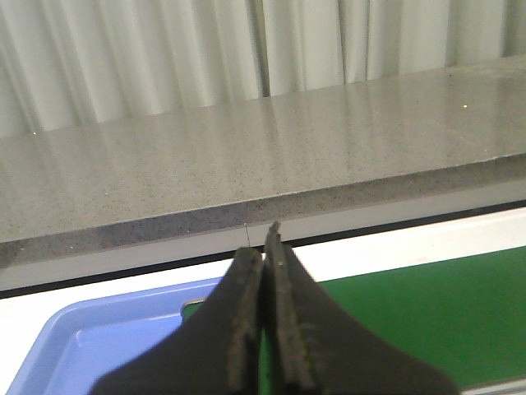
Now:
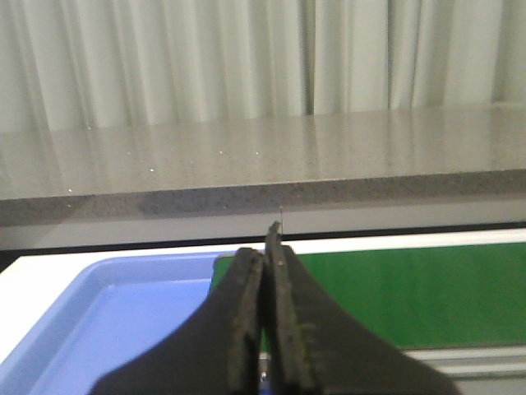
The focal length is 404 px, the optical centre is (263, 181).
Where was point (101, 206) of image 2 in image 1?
[57, 245]
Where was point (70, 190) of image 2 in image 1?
[20, 231]
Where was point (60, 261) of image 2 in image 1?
[22, 305]
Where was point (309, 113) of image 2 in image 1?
[266, 95]
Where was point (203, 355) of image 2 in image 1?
on the gripper
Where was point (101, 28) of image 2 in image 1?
[30, 23]
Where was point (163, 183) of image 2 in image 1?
[120, 212]
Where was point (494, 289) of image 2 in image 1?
[453, 321]
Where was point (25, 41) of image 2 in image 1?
out of view
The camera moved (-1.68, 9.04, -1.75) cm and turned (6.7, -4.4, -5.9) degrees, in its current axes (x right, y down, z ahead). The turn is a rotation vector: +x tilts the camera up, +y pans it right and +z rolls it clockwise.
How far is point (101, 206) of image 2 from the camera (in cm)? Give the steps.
In image 1: (57, 245)
Lens distortion: small
Without the rotation = (57, 245) rotated by (-6.7, 4.4, 5.9) degrees = (83, 271)
Shift in y = 271 − 206 = 65 px
Pixels from centre = 271 − 181 = 90 px
Depth = (focal length × move down − pixels from centre × move ahead) ÷ shift = (404 × 9.04 − 90 × (-1.75)) ÷ 65 = (3652.16 − (-157.5)) ÷ 65 = 3809.66 ÷ 65 = 58.6 cm
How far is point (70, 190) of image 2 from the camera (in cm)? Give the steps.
In image 1: (20, 231)
Lens distortion: small
Without the rotation = (20, 231) rotated by (-6.7, 4.4, 5.9) degrees = (51, 253)
Shift in y = 253 − 190 = 63 px
Pixels from centre = 253 − 181 = 72 px
Depth = (focal length × move down − pixels from centre × move ahead) ÷ shift = (404 × 9.04 − 72 × (-1.75)) ÷ 63 = (3652.16 − (-126)) ÷ 63 = 3778.16 ÷ 63 = 60.0 cm
